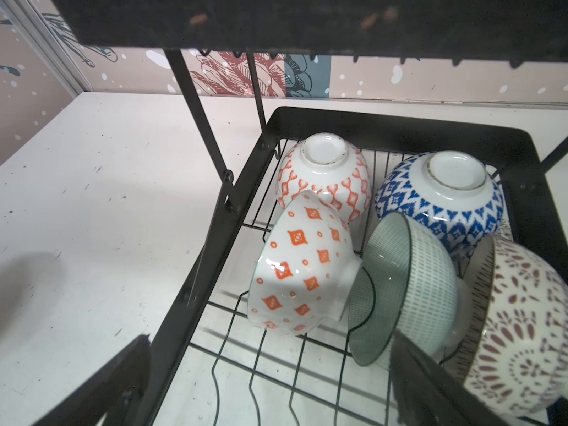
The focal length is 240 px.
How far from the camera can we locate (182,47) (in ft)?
0.23

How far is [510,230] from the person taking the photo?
0.25 m

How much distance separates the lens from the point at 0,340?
0.851 ft

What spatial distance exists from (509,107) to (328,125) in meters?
0.33

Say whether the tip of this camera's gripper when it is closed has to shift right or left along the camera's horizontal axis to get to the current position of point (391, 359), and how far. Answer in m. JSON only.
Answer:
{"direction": "right", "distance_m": 0.047}

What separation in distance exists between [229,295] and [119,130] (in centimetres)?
41.0

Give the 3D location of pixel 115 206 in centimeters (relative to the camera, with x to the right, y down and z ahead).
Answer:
(-25.9, -0.9, 35.3)

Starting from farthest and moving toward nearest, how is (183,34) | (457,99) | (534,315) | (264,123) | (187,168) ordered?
(457,99)
(187,168)
(264,123)
(534,315)
(183,34)

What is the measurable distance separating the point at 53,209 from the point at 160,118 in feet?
0.77

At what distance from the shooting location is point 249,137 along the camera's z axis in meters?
0.41

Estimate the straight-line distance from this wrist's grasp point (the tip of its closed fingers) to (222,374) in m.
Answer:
0.17

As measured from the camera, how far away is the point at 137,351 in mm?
83

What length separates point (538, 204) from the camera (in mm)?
227

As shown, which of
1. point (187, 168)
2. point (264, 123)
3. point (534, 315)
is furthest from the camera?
point (187, 168)

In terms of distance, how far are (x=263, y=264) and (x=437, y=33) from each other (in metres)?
0.13

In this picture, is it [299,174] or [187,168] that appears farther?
[187,168]

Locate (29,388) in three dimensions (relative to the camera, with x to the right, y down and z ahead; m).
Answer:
(-0.262, 0.168, 0.232)

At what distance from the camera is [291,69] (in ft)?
1.50

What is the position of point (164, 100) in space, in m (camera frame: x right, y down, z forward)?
(-0.261, -0.226, 0.501)

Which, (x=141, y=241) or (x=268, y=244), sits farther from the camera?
(x=141, y=241)

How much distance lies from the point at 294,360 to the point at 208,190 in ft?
0.79

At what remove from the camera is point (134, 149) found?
1.385 feet

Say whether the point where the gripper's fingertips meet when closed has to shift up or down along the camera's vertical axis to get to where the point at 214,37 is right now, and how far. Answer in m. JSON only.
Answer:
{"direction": "up", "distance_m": 0.095}

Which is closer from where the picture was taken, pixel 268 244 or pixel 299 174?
pixel 268 244

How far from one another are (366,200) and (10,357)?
1.398 ft

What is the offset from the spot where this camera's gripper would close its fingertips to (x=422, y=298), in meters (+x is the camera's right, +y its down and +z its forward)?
(0.084, -0.004, 0.046)

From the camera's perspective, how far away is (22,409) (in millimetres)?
223
